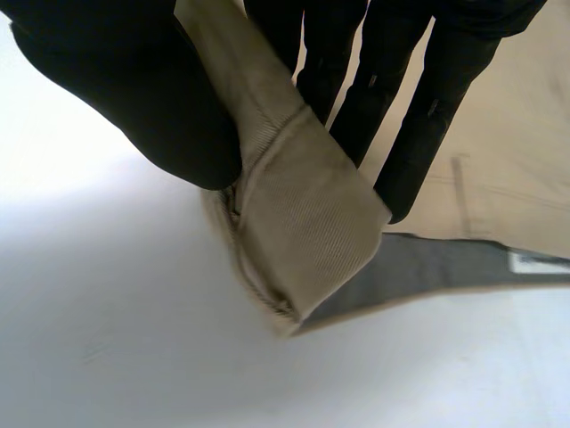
Guess how far the spot at <479, 292> is from the lens. Report lengths in inches.

Approximately 8.6 in.

Checking: how far is the spot at <226, 341> from my camera right now, in inches?

About 7.6 in.

Depth check: which is nearer the camera, the spot at <557, 332> or the spot at <193, 315>?

The spot at <193, 315> sits closer.

Out of the spot at <97, 345> and the spot at <511, 171>, which is closer in?

The spot at <97, 345> is nearer.

Could you work out the distance between the spot at <511, 171> and the spot at <226, 341>, in inches?

I'd say 9.2 in.

Compute the depth of the spot at <292, 381> in camera coordinates. Report lengths in inches.

The depth is 7.5 in.

how far apart the spot at <292, 381> and the spot at <557, 332>
Report lengths in inches.

Somewhere around 7.0 in.

